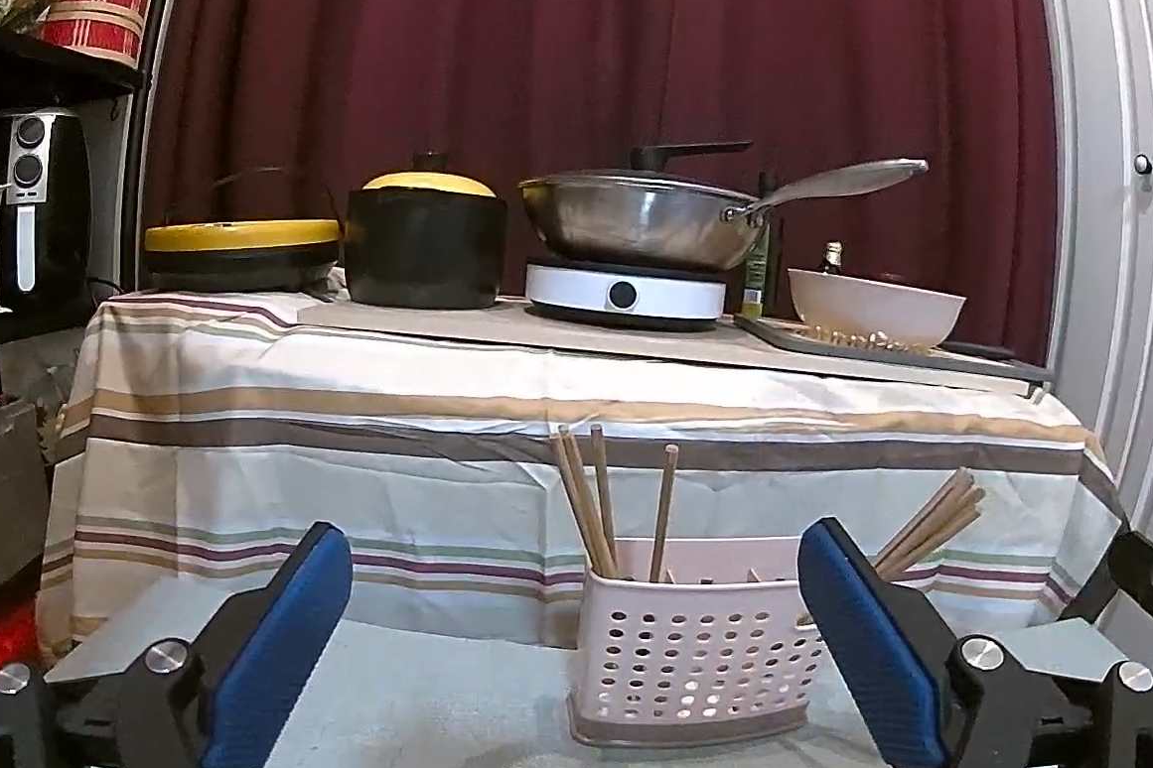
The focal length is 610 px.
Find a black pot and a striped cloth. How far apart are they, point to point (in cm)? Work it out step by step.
Black pot: at (423, 236), depth ≈ 71.8 cm
Striped cloth: at (218, 425), depth ≈ 57.9 cm
Gap across the image ≈ 29.8 cm
Depth gap = 71.8 - 57.9 = 13.9 cm
Distance = sqrt(gap across the image^2 + depth gap^2) = sqrt(29.8^2 + 13.9^2) = 32.9 cm
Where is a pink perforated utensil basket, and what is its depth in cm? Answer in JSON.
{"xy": [710, 658], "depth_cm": 36.8}
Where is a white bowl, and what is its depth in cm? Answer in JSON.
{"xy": [842, 304], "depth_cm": 64.8}
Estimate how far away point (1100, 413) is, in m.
0.81
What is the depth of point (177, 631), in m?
0.42
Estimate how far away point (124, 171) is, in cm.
80.8
